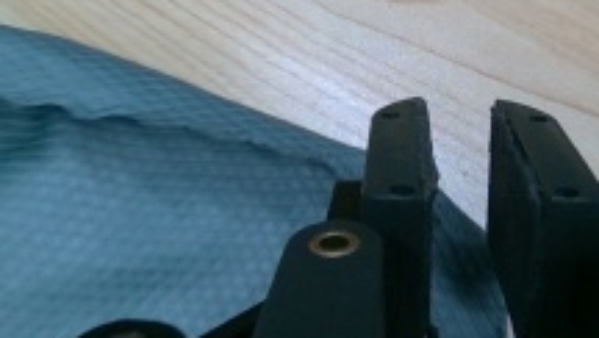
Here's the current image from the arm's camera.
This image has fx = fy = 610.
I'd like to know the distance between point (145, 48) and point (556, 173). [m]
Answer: 0.112 m
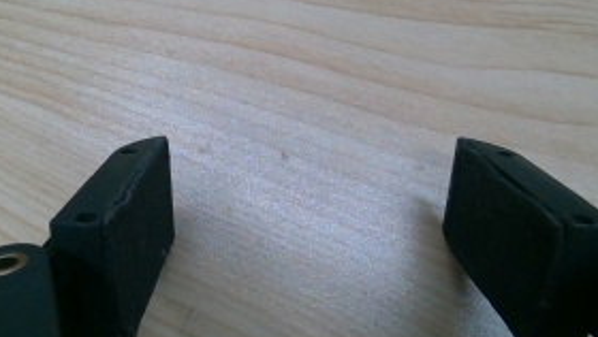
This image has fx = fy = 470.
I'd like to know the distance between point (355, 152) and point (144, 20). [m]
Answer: 0.074 m
